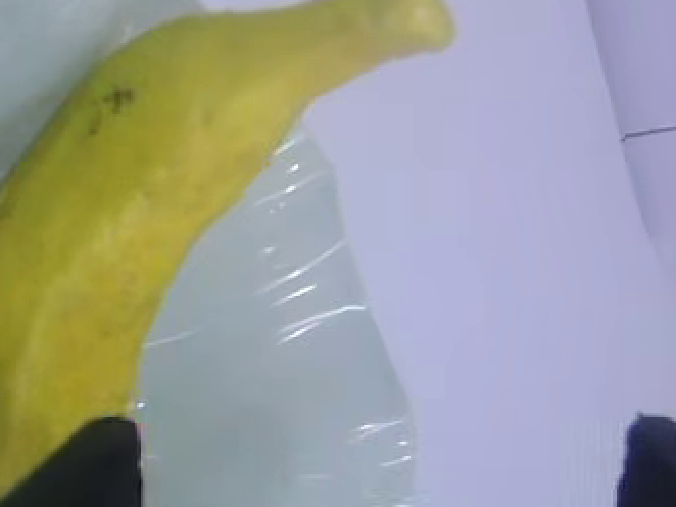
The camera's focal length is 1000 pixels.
How far away does point (199, 332) sit from the point where this was shot (metres)? Digits only.
0.245
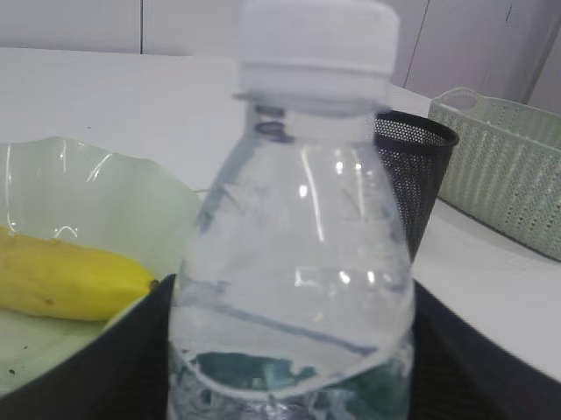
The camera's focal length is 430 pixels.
How far away does point (185, 325) sit from the point where this was shot (metres)? Digits only.
0.090
